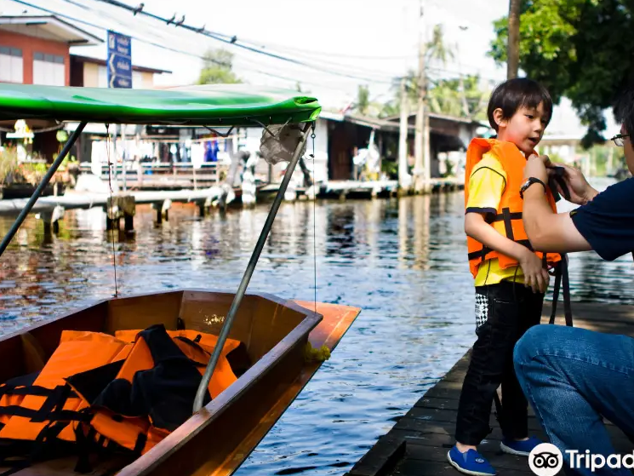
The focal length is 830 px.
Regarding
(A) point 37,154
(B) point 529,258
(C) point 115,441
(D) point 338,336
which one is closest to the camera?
(B) point 529,258

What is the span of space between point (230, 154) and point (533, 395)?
29.5m

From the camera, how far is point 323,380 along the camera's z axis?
7338mm

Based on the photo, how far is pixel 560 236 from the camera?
2817mm

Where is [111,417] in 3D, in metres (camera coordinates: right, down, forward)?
(-1.06, 0.93, 4.33)

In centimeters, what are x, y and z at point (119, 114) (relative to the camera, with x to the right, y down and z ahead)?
(-83, -52, 352)

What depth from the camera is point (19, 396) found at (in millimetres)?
4571

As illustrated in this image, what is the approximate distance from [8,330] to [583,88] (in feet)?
69.6

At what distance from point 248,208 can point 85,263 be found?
14563 mm

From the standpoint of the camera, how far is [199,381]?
4.63 metres

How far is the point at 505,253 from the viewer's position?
3587mm

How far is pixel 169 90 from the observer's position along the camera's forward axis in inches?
168

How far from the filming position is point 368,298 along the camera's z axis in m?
11.3

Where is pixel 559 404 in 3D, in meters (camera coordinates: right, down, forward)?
(0.83, 0.57, 2.83)

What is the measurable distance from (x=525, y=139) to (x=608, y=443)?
157cm

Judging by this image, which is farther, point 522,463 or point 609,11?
point 609,11

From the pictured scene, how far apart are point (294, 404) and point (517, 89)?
3615 mm

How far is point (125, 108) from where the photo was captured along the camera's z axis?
3.52m

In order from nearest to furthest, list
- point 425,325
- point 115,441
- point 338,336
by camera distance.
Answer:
point 115,441
point 338,336
point 425,325

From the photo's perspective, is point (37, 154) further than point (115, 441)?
Yes

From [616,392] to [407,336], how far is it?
20.3ft

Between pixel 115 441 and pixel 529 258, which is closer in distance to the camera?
pixel 529 258

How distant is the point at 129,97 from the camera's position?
145 inches
